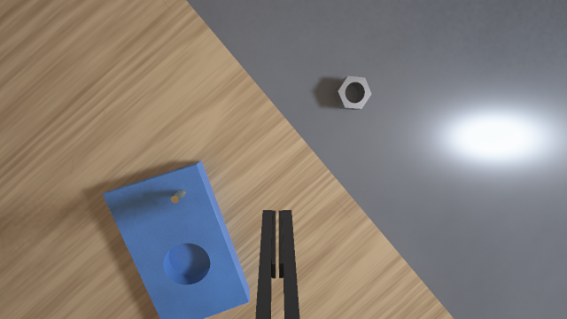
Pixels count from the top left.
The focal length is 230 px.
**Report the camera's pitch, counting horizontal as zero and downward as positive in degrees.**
79

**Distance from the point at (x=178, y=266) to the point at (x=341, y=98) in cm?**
15.1

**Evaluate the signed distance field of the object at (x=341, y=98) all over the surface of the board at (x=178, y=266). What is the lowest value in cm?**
9.6

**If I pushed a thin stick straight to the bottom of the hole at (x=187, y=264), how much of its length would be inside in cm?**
0.9

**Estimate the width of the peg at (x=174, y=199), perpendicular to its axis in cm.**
0.4

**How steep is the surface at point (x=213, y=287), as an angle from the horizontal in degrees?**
0

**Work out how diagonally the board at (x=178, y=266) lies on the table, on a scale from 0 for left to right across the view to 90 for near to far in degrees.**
73

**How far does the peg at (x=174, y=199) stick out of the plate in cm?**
1.3

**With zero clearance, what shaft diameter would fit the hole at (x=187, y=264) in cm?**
2.8

